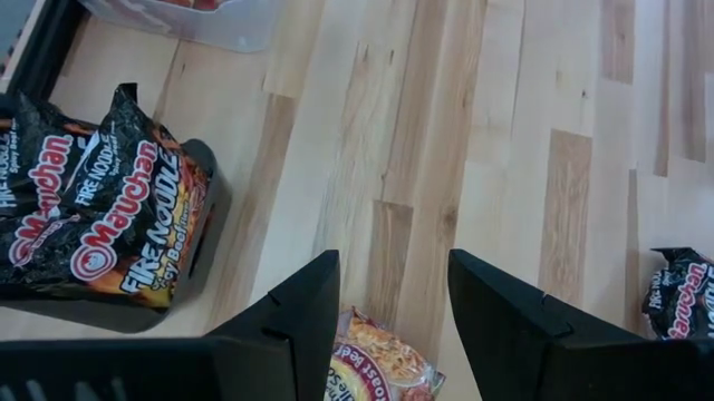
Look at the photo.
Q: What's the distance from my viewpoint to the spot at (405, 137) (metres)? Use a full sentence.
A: The camera is separated from the spot at (405, 137) by 0.367 m.
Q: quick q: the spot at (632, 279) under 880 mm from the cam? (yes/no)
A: yes
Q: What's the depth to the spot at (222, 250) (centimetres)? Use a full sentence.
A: Looking through the camera, the spot at (222, 250) is about 32.8 cm away.
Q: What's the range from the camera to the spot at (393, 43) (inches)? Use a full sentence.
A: From where the picture was taken, the spot at (393, 43) is about 15.3 in away.
